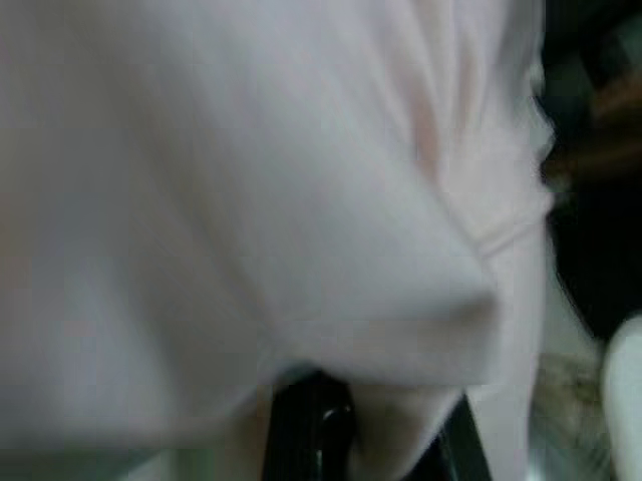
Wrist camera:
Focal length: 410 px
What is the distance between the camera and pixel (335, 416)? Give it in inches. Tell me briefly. 2.5 inches or so.
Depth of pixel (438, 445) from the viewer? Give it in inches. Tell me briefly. Maybe 2.4 inches.
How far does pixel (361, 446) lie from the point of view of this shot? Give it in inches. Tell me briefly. 2.6 inches, roughly.
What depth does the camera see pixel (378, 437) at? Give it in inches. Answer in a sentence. The camera is 2.6 inches from pixel (378, 437).
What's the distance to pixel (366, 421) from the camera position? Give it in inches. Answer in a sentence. It's about 2.6 inches away.
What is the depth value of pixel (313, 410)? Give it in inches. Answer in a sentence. It's 2.5 inches away.
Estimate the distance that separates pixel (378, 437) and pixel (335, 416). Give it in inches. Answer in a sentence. My estimate is 0.3 inches.
